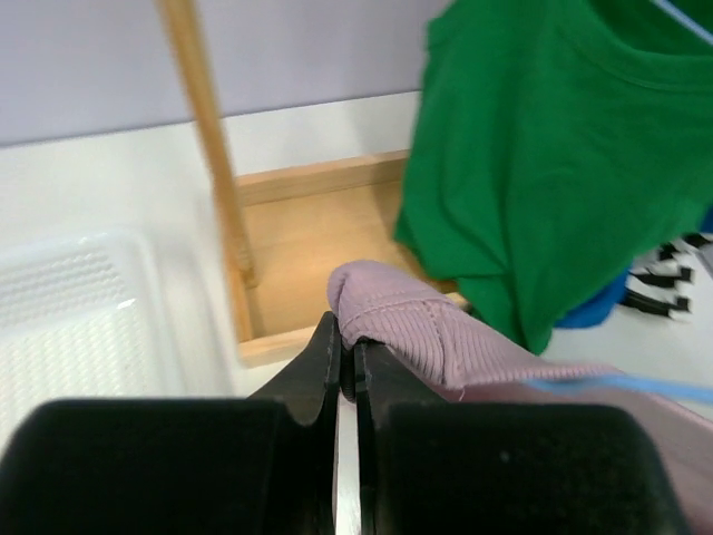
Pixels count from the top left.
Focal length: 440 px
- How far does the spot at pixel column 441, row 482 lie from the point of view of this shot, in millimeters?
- 31 mm.
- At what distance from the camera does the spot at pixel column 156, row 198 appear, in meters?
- 0.589 m.
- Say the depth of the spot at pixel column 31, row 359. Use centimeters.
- 47.2 cm.
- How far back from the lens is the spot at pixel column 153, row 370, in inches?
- 18.8 in.
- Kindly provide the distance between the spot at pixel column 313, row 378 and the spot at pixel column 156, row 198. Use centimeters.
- 57.8 cm.
